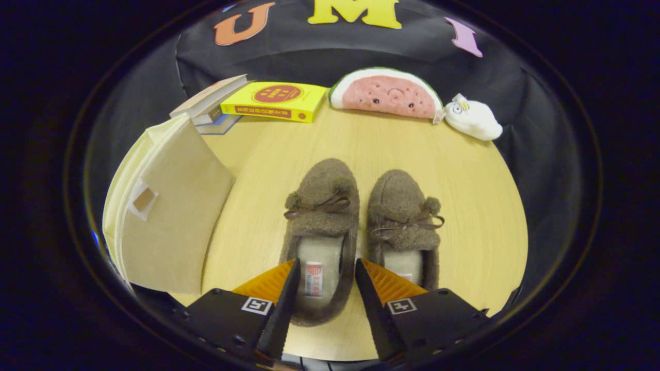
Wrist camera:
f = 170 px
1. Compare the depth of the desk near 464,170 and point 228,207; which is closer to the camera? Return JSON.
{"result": "point 228,207"}
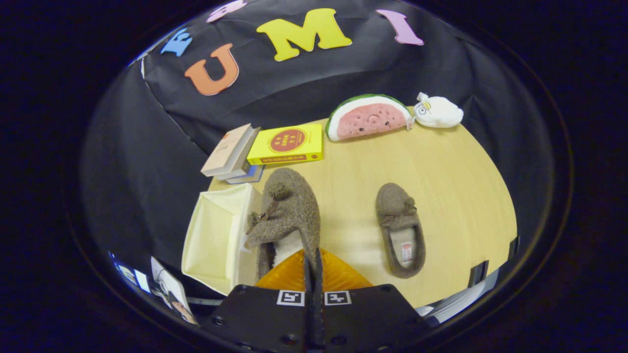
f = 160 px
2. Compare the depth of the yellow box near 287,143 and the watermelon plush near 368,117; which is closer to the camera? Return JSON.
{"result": "watermelon plush"}
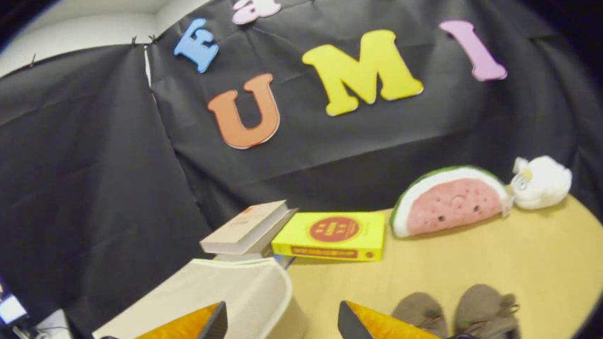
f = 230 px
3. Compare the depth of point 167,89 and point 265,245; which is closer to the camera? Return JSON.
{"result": "point 265,245"}
